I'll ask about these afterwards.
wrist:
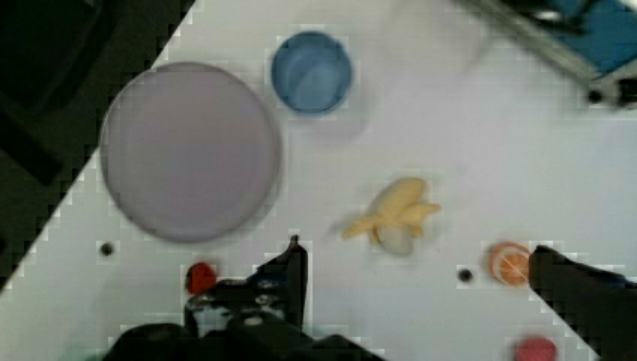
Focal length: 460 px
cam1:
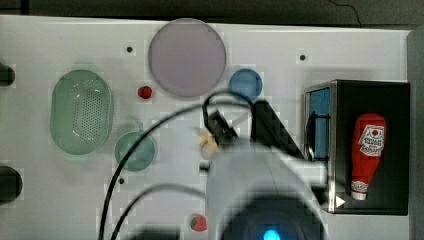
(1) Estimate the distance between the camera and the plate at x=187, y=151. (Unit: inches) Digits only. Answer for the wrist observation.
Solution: 23.7
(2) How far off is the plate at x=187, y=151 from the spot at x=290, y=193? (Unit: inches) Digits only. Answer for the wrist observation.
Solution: 5.7
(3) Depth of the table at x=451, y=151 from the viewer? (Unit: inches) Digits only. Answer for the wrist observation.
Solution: 25.5
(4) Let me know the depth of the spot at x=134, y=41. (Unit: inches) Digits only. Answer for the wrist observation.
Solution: 51.3
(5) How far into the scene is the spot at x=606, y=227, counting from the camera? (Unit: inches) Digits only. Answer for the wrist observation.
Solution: 26.1
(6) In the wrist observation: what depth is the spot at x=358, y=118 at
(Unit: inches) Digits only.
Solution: 25.0
